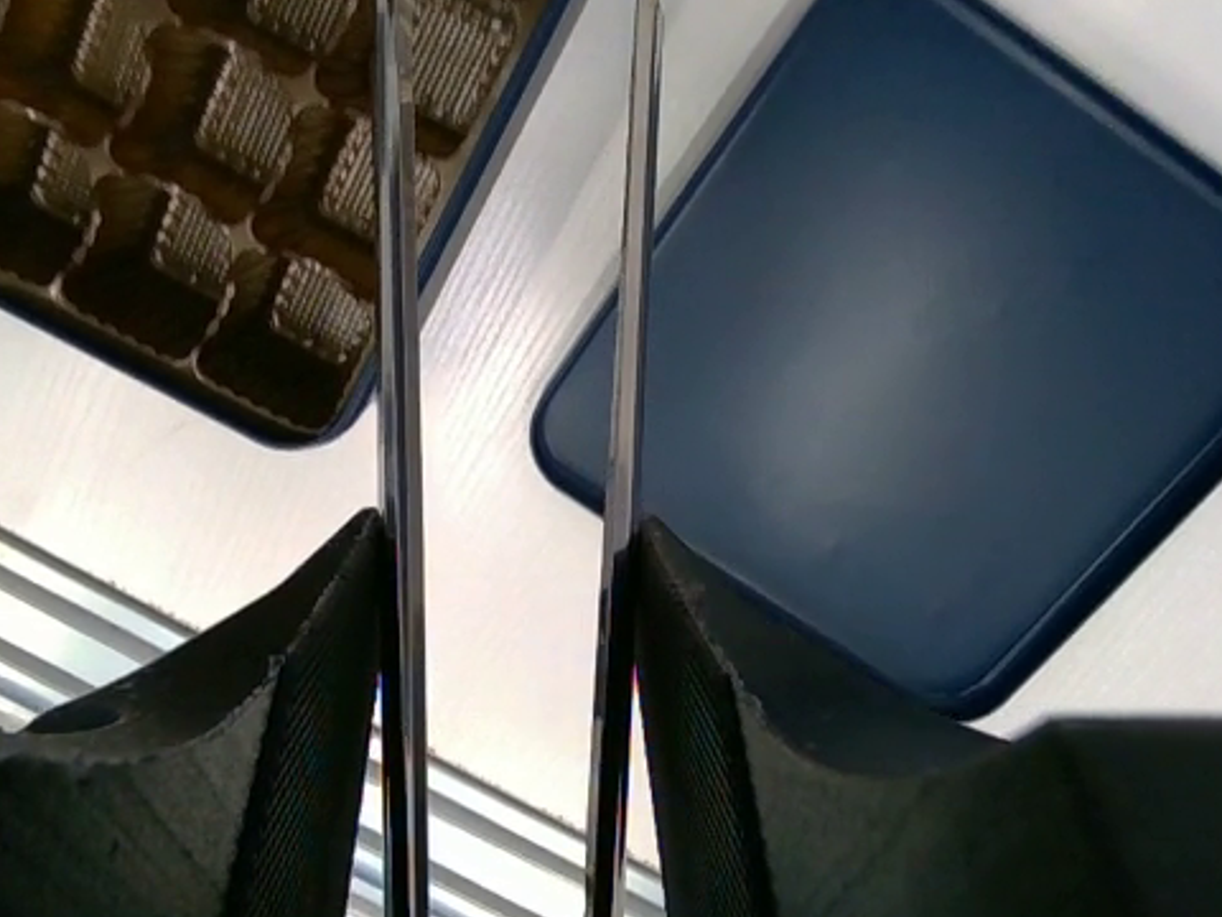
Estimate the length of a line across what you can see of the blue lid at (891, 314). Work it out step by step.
Real span ≈ 18.5 cm
Edges: (698, 173), (1172, 521)
Span in pixels = √((1172 − 698)² + (521 − 173)²) = 588 px
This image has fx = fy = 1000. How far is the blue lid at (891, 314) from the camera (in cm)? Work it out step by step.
Depth = focal length × real span / span in pixels = 1000 × 18.5 / 588 = 31.5 cm
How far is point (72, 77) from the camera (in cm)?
29.6
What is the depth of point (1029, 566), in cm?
32.2
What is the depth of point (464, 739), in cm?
36.6
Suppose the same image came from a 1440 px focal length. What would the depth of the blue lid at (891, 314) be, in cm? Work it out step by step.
Depth = focal length × real span / span in pixels = 1440 × 18.5 / 588 = 45.3 cm
